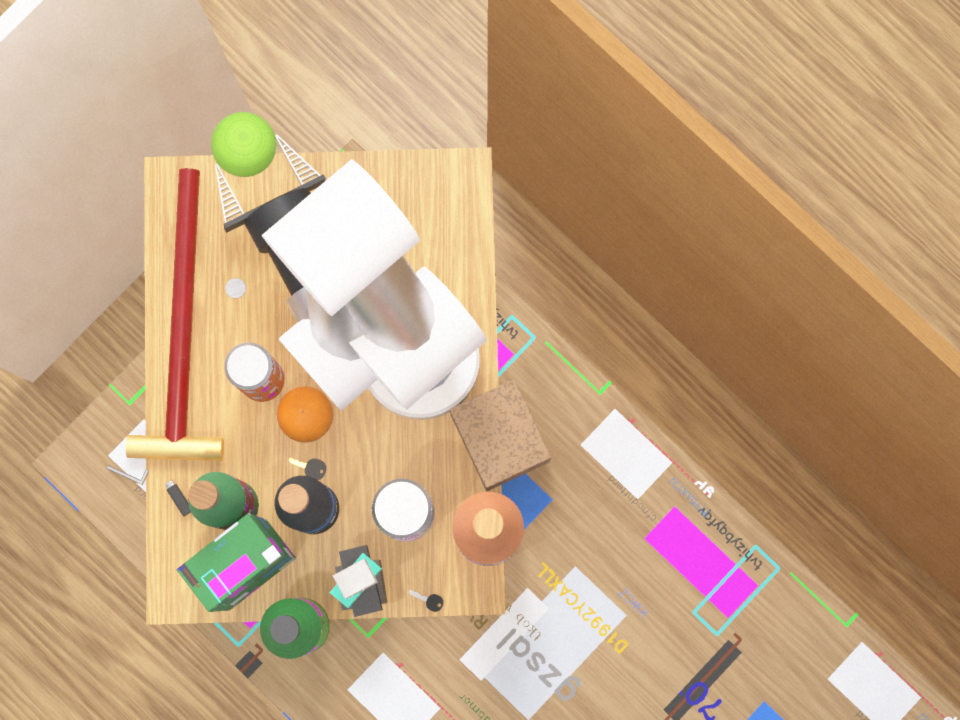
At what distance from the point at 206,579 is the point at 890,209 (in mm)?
1573

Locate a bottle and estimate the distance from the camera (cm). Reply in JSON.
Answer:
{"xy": [221, 500], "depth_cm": 192.5}

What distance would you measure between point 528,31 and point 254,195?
1.270 ft

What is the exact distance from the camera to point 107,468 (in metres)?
2.121

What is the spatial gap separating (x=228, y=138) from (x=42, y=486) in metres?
1.215

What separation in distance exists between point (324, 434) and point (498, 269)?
101.1 cm

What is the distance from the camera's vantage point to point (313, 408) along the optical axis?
6.807 feet

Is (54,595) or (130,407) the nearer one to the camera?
(130,407)

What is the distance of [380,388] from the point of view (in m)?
2.101

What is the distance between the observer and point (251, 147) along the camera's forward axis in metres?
1.981

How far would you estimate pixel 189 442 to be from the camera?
210.4 cm

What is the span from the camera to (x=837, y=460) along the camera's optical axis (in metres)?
2.826

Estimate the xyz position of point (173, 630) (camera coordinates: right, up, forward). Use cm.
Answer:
(-50.2, -44.3, 298.4)

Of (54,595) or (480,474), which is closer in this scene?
(480,474)

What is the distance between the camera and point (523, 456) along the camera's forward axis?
2049 millimetres

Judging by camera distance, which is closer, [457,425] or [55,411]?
[457,425]

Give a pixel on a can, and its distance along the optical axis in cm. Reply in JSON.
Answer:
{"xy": [403, 510], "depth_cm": 199.6}

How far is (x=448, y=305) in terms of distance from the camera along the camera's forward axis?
189.4cm

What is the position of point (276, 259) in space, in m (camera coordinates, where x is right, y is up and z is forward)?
(-0.222, 0.110, 1.987)
